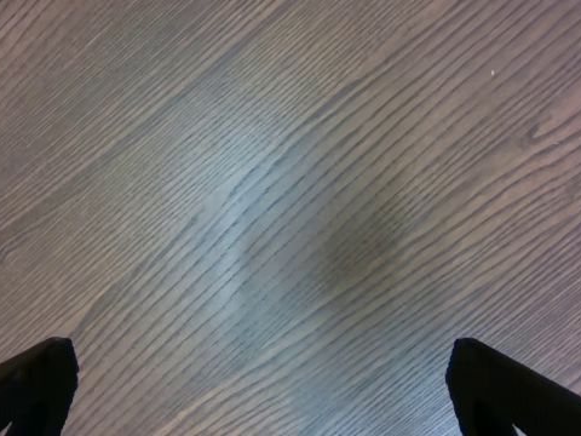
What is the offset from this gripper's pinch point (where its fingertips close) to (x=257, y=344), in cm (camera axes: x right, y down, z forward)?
(-1.9, 7.0, 22.8)

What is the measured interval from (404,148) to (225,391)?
24.6 centimetres

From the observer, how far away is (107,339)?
323 millimetres

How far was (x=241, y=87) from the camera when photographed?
12.44 inches

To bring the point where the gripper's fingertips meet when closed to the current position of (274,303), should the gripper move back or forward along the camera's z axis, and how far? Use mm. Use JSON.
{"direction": "forward", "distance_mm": 227}

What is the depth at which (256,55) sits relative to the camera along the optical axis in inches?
12.41

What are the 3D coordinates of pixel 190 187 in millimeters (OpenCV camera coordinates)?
(-83, -26, 319)

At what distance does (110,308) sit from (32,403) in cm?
27.0

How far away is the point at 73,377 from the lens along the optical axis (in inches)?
3.57

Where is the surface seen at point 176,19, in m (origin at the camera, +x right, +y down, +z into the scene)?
(-0.095, -0.163, 0.314)

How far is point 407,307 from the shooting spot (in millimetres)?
321

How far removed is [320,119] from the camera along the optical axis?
31.7cm

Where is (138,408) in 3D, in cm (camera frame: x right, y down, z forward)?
(-13.0, 16.3, 32.5)

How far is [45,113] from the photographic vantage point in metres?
0.317

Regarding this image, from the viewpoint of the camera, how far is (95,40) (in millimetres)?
315

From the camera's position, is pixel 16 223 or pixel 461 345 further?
pixel 16 223

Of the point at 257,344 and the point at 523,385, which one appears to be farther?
the point at 257,344

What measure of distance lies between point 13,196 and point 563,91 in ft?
1.491

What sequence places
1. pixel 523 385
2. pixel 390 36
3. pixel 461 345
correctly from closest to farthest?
1. pixel 523 385
2. pixel 461 345
3. pixel 390 36

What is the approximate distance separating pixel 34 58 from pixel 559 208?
44.5cm

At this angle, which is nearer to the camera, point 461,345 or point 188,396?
point 461,345

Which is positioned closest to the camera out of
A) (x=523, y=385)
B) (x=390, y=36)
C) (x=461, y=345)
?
(x=523, y=385)

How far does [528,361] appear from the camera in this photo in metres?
0.322

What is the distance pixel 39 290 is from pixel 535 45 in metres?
0.449

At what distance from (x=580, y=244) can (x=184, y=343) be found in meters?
0.322

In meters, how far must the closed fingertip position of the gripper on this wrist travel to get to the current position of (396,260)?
0.244

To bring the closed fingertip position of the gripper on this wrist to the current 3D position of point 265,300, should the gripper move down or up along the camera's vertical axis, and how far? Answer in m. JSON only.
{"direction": "down", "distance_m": 0.033}
